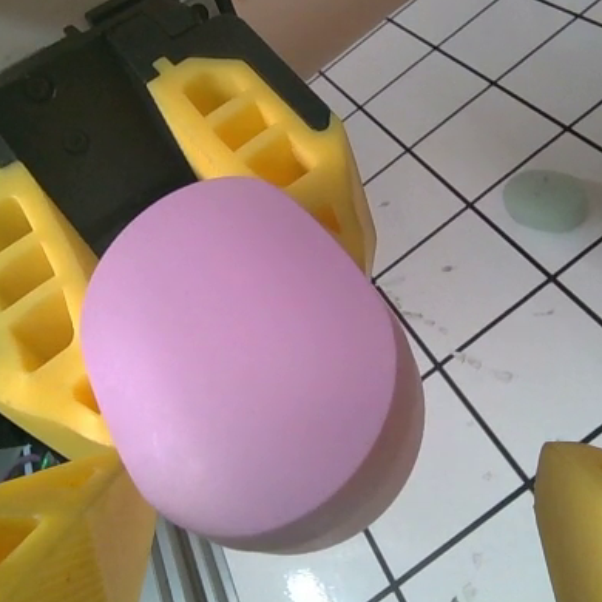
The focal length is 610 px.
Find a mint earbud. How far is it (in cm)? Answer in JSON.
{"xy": [548, 201], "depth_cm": 43.0}
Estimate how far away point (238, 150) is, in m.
0.12
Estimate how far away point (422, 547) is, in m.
0.36
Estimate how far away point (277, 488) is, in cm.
7.1
